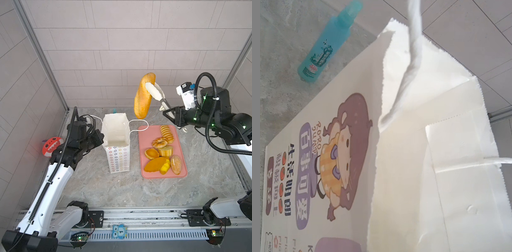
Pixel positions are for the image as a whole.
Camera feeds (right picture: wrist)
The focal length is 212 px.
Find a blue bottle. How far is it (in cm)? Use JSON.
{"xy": [329, 43], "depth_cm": 31.3}
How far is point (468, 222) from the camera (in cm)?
20.4
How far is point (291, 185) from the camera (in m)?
0.201
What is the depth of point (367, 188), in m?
0.101
